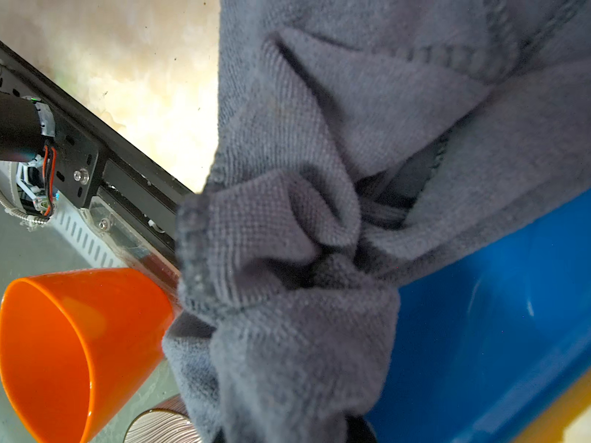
Measure the straight-line distance from the spot at 103,122 to the spot at 149,343.
[1] 10.8cm [2] 21.4cm
2
Which of the spot at 114,157 and the spot at 149,343 is at the front, depth-wise?
[1] the spot at 114,157 [2] the spot at 149,343
2
Which is closer to where the photo was taken from, the spot at 418,98 or the spot at 103,122?
[1] the spot at 418,98 [2] the spot at 103,122
1
How far from the camera would you say the spot at 21,417 is?
[1] 5.6cm [2] 19.0cm [3] 10.3cm [4] 3.0cm
2
Distance from the spot at 21,417 to the spot at 114,157?
[1] 10.4cm [2] 21.0cm
2
I want to know how far the spot at 106,21 is from the camera.
[1] 66.2cm [2] 40.1cm [3] 24.4cm [4] 109.0cm
3
How far from the camera would you say the spot at 128,147 is?
[1] 35.6cm [2] 24.3cm [3] 11.4cm [4] 16.7cm
2
